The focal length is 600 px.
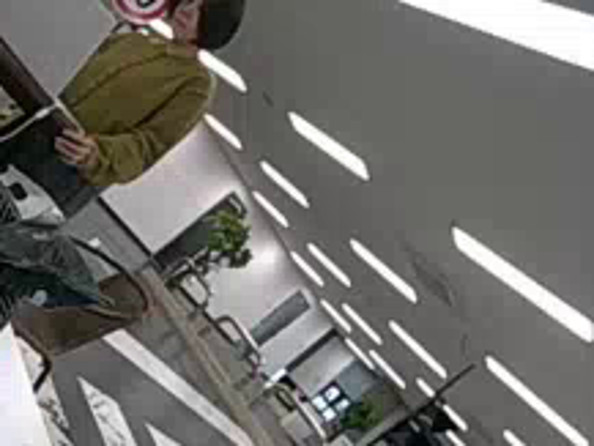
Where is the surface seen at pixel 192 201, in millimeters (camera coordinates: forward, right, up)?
(7349, -1316, 271)

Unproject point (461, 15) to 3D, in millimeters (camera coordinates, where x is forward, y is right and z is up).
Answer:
(2983, 753, 977)

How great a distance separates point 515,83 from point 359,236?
14.190 ft

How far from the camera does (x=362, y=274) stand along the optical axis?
7649mm

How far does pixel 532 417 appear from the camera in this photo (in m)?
6.752

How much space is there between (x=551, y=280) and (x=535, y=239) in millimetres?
403

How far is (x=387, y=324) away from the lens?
7.890 m

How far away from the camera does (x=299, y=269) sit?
25.815ft

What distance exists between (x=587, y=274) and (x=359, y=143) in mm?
2163

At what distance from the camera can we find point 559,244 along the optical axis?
12.710 feet

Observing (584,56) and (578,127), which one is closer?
(584,56)

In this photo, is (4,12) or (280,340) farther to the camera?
(280,340)

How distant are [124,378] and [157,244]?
3.390 m

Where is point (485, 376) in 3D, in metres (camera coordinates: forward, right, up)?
(7.092, 2.113, -1.761)

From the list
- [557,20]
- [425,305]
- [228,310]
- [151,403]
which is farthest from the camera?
[228,310]

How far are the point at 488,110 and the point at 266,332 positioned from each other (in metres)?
4.975

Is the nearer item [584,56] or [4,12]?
[4,12]

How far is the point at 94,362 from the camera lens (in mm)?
3694

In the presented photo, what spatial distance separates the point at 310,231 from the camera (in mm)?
7894

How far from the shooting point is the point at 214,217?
24.531 ft

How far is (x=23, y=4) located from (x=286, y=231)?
6.525 meters

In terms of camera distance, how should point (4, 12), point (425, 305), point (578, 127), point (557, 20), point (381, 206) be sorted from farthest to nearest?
point (425, 305) → point (381, 206) → point (578, 127) → point (557, 20) → point (4, 12)

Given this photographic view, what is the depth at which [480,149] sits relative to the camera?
3838 millimetres
